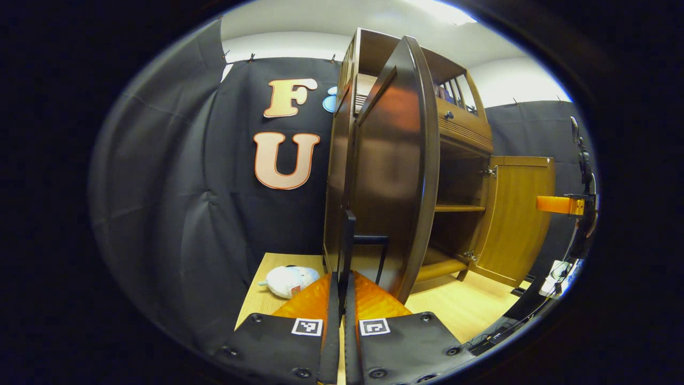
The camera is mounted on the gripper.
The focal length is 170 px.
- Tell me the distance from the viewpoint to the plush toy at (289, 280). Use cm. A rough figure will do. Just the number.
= 47
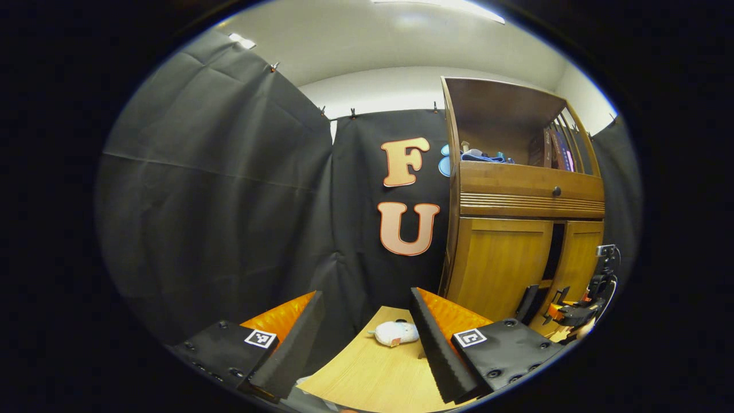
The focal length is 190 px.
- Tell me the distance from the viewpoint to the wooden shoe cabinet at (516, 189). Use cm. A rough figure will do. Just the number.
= 34
